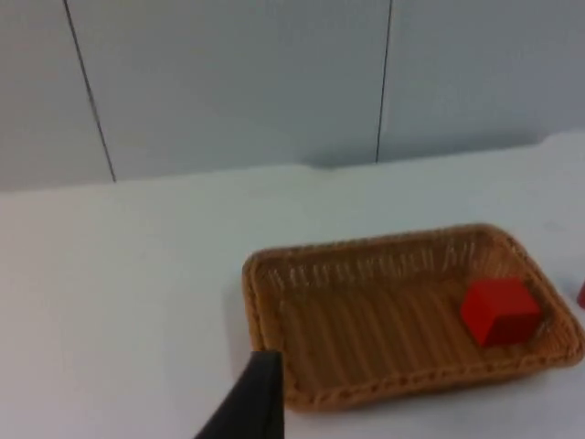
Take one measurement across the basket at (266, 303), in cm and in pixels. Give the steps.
Real size ≈ 30.3 cm
Edge pixels: (251, 336), (561, 298)
Size in pixels = √((561 − 251)² + (336 − 298)²) = 312 px
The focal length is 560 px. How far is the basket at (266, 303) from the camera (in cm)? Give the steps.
Depth = focal length × real size ÷ size in pixels = 560 × 30.3 ÷ 312 = 54.4 cm
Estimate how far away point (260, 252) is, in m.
0.610
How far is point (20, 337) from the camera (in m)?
0.597
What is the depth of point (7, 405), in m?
0.529
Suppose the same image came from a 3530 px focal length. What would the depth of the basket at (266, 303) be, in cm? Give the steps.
Depth = focal length × real size ÷ size in pixels = 3530 × 30.3 ÷ 312 = 342.8 cm
